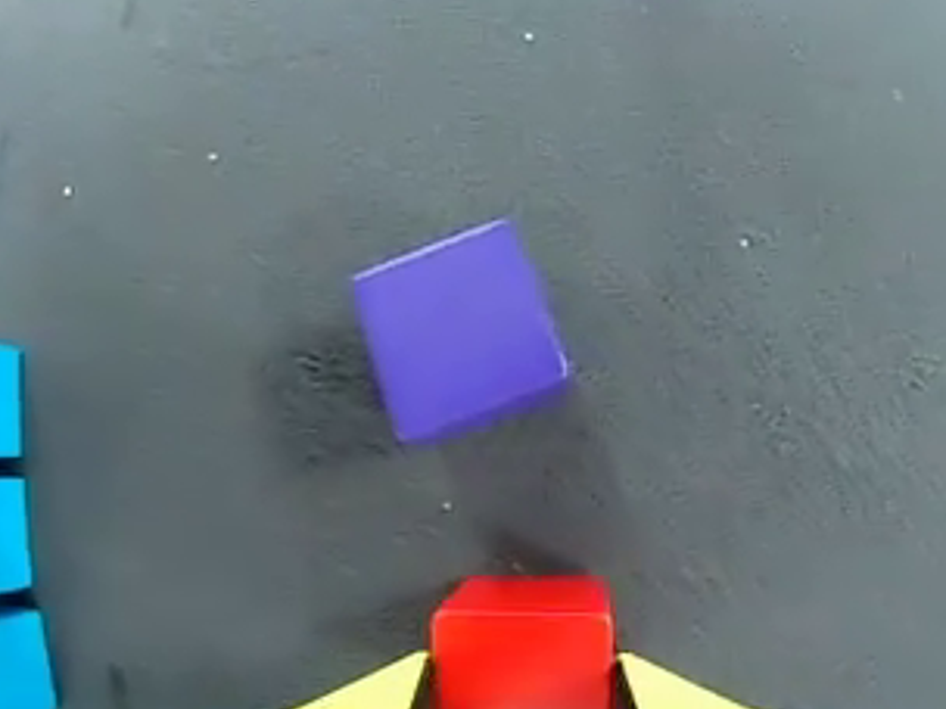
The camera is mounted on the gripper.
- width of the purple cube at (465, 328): 3.0 cm.
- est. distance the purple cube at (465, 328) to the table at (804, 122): 9.9 cm.
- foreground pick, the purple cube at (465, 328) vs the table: The purple cube.
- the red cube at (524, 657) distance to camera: 10.2 cm.
